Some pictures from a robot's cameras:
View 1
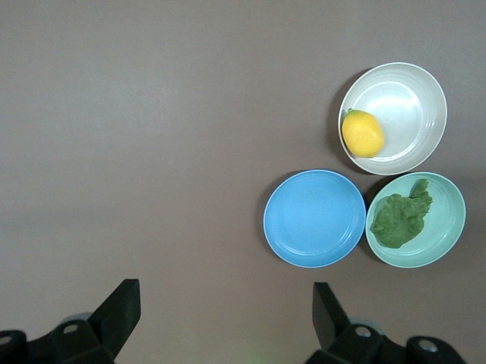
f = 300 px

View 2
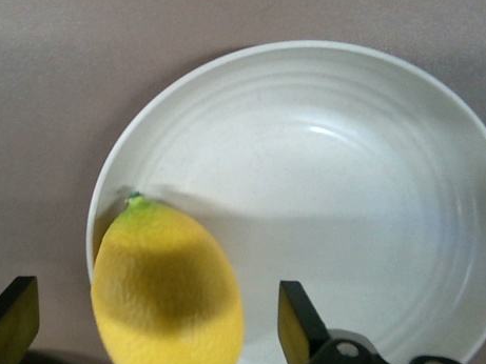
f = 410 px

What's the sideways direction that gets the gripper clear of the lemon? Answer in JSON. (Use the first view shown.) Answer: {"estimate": "left"}
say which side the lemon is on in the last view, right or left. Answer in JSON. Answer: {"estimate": "left"}
